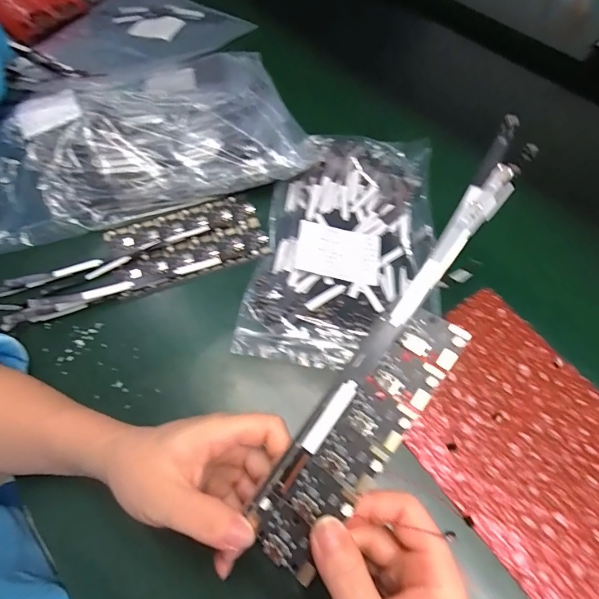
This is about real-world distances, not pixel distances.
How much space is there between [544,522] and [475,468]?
4.6 centimetres

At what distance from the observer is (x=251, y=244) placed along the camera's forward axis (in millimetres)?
342

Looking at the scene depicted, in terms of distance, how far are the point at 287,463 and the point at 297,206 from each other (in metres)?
0.245

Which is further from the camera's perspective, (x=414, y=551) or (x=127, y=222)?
(x=127, y=222)

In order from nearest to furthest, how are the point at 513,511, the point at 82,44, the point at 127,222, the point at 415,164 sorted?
the point at 513,511, the point at 127,222, the point at 415,164, the point at 82,44

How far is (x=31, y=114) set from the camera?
1.112 ft

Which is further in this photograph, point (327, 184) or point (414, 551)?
point (327, 184)

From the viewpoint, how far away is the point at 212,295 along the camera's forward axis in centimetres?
31.5

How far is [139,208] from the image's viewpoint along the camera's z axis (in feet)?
1.144

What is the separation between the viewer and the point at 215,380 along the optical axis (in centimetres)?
28.1

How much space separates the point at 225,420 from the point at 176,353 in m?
0.117

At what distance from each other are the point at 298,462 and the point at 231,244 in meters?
0.213

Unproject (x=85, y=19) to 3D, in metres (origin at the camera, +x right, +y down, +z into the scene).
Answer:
(-0.295, -0.384, 0.527)

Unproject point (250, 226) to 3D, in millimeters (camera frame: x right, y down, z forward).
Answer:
(-46, -67, 353)

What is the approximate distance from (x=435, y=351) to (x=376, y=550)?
93 millimetres

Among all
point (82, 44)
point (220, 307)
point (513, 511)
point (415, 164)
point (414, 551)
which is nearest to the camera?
point (414, 551)

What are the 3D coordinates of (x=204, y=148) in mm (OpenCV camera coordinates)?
(-88, -139, 355)

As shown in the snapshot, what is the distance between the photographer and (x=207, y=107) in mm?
361

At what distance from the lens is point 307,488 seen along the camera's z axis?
0.175 meters

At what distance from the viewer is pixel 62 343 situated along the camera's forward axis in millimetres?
295

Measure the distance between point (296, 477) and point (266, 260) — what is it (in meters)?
0.197

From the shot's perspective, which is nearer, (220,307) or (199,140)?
(220,307)

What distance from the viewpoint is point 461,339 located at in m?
0.181
